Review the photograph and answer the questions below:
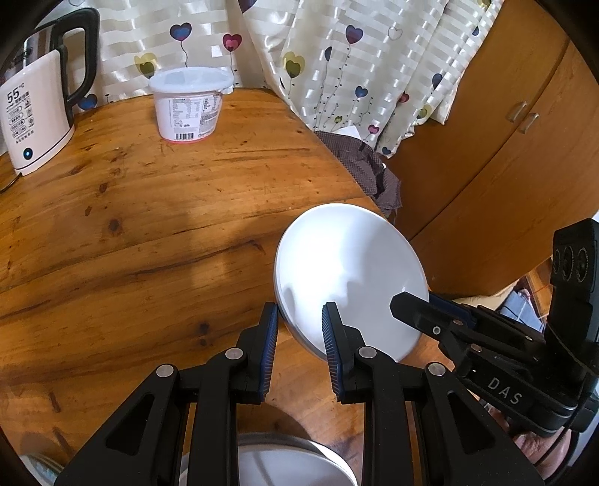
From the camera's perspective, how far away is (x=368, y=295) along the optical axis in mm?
173

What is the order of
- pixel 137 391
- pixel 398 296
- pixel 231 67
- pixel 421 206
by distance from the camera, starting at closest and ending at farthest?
1. pixel 137 391
2. pixel 398 296
3. pixel 231 67
4. pixel 421 206

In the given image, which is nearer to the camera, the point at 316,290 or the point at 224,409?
the point at 224,409

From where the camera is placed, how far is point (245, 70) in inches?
16.63

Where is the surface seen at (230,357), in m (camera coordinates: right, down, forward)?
(-0.025, 0.039, 0.076)

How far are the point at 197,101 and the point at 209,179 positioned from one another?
10.3 cm

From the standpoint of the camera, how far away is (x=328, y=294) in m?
0.17

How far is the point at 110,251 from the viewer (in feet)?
0.53

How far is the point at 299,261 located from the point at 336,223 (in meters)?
0.04

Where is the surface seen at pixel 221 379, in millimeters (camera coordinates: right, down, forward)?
(-25, 42, 64)

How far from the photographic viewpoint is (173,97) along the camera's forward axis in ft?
0.65

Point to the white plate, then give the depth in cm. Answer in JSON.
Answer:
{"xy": [348, 273], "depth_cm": 17.9}

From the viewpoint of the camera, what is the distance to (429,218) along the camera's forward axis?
0.82 meters

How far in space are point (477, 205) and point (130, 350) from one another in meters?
0.96

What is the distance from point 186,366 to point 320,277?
0.405ft

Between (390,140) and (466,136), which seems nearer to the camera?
(466,136)

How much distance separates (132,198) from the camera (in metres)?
0.20

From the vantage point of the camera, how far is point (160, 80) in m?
0.19

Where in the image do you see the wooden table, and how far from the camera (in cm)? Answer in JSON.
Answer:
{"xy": [131, 224], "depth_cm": 18.3}
